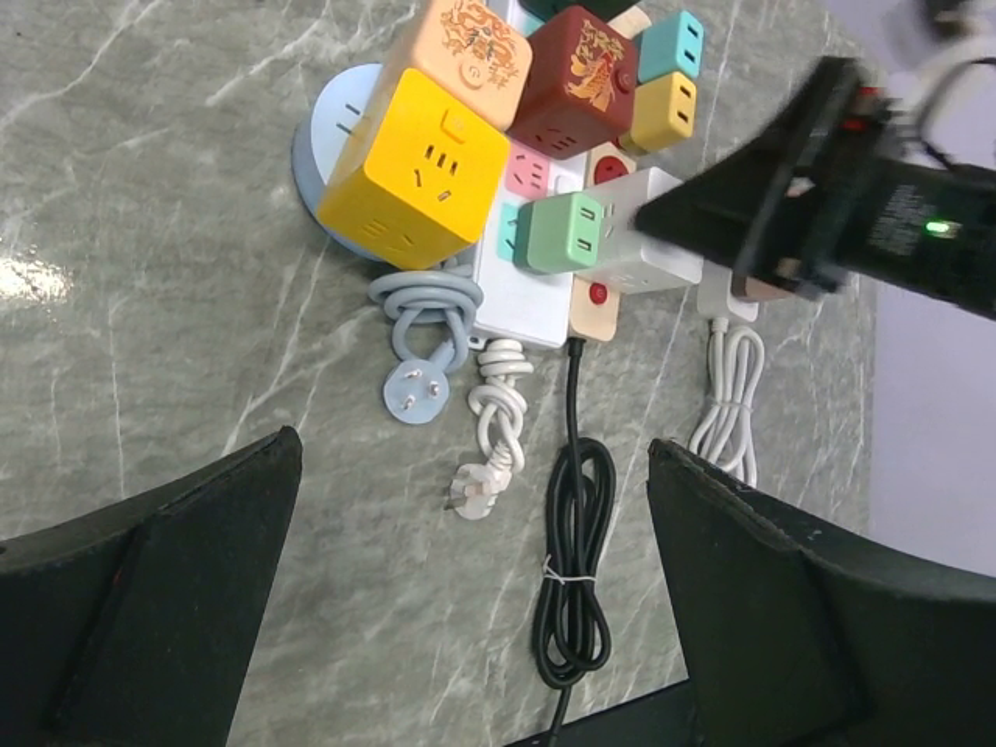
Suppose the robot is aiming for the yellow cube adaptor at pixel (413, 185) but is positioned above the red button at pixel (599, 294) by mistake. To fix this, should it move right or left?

left

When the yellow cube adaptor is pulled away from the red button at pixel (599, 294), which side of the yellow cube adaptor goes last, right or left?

right

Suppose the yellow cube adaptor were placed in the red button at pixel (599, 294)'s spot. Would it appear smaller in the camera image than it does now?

yes

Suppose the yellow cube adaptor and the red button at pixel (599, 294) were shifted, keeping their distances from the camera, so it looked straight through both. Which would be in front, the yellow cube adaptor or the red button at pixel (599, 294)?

the yellow cube adaptor

